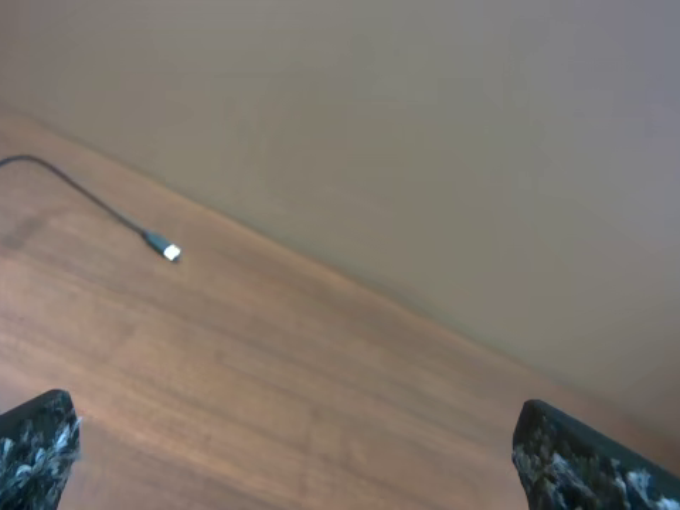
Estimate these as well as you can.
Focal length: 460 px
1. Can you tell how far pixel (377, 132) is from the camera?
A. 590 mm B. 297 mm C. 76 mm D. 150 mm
A.
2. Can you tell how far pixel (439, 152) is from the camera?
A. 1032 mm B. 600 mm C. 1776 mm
B.
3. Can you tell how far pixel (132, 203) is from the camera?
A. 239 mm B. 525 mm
B.
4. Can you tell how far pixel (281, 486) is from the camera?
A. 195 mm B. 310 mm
B.
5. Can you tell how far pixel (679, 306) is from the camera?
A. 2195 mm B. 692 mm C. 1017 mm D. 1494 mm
B.
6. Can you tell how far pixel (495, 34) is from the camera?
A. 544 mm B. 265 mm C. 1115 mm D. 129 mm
A.
